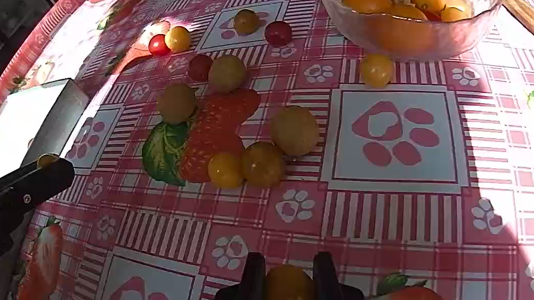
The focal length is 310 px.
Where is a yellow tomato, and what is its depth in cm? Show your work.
Pixel: (225, 166)
Edges: (221, 152), (227, 188)
Size in pixels = sqrt((227 - 221)**2 + (188 - 152)**2) = 36 px
True size ~ 1.9 cm
Distance = focal length * true size / size in pixels = 310 * 1.9 / 36 = 16.4 cm
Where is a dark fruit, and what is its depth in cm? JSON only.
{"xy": [199, 65], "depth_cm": 21.1}
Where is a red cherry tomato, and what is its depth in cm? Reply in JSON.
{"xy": [279, 30], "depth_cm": 20.8}
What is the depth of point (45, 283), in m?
0.177
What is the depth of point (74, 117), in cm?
25.2
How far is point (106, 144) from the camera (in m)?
0.225
